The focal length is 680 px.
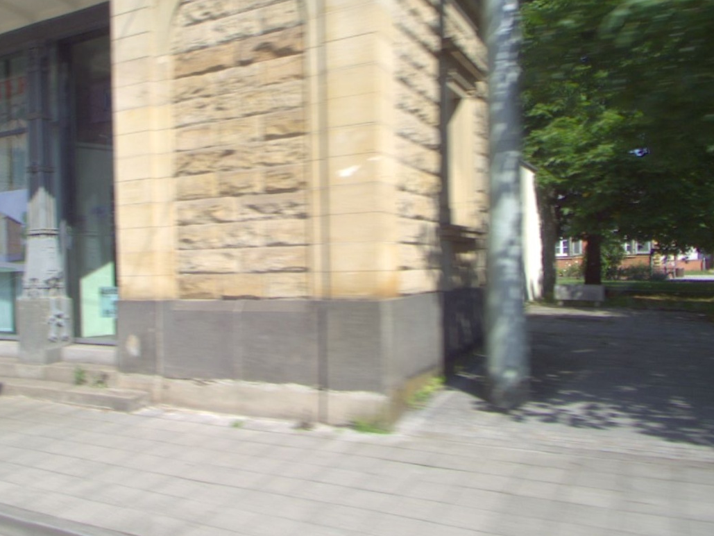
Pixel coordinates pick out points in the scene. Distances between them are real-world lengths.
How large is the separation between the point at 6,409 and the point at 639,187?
15.8m

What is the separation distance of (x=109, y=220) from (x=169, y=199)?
29.9 inches

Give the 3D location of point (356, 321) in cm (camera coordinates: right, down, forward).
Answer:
(-2, 50, 669)

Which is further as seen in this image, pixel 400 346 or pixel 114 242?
pixel 400 346

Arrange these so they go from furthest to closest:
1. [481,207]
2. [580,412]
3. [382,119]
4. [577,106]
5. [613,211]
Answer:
[613,211] → [481,207] → [382,119] → [580,412] → [577,106]

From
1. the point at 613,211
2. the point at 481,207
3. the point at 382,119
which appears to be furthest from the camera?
the point at 613,211

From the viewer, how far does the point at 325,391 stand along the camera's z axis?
19.4 ft

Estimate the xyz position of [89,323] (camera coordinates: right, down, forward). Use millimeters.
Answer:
(-2861, 564, 6941)

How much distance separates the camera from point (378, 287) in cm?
729

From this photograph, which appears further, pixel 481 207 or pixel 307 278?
pixel 481 207

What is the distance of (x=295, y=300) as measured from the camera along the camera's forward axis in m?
6.01

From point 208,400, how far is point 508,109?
377 centimetres

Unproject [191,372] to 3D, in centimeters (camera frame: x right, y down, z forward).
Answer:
(-161, 98, 646)

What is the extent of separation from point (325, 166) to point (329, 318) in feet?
4.17

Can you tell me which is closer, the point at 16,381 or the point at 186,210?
the point at 186,210

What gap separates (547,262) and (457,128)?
44.1m

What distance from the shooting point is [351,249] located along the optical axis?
262 inches

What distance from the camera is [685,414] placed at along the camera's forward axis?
6.20 meters

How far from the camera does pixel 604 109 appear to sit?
6068 mm

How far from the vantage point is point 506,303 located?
676 inches

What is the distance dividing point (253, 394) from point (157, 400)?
1.15 m

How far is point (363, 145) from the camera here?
699 cm

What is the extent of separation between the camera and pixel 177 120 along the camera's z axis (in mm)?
6650
